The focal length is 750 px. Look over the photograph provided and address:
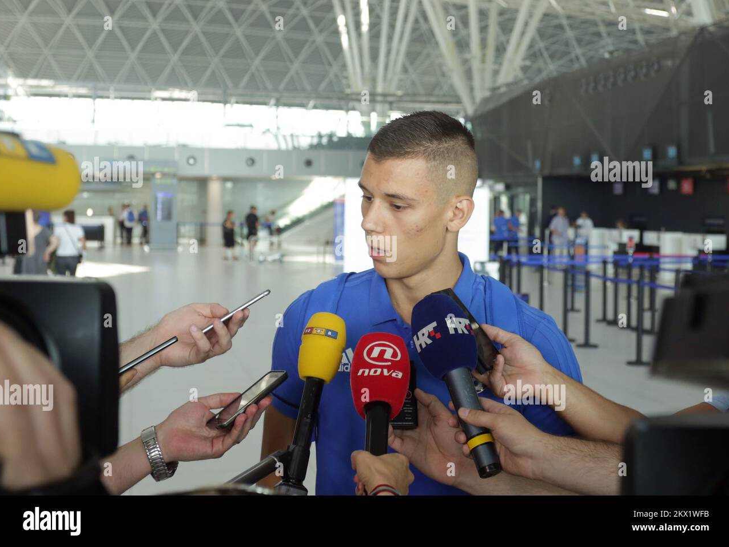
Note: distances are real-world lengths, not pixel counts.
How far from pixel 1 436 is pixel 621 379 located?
317 inches

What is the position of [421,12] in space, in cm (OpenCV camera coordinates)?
(395, -1802, 5174)

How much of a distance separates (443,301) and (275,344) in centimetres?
99

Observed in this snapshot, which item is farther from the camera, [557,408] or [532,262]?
[532,262]

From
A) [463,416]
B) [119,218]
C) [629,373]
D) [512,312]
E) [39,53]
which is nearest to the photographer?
[463,416]

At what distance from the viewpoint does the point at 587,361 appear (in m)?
9.22

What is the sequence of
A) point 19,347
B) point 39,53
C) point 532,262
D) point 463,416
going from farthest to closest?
point 39,53, point 532,262, point 463,416, point 19,347

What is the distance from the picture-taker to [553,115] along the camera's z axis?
87.6 ft

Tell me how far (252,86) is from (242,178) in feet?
44.8

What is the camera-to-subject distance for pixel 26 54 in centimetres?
5145

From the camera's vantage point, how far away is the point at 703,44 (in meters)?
18.7

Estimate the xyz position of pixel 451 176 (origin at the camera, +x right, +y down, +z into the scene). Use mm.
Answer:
(272, -304, 2349)

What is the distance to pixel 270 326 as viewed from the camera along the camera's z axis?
450 inches

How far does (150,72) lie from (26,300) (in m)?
56.7

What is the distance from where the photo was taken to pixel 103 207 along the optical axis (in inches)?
1440

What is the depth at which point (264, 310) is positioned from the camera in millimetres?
13347

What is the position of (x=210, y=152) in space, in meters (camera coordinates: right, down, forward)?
(-8.58, -6.72, 41.67)

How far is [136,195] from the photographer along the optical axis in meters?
41.2

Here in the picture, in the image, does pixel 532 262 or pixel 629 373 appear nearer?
pixel 629 373

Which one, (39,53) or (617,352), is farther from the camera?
(39,53)

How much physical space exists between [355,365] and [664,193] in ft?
83.3

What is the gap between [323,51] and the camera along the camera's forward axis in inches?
2188

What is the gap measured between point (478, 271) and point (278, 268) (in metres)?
12.7
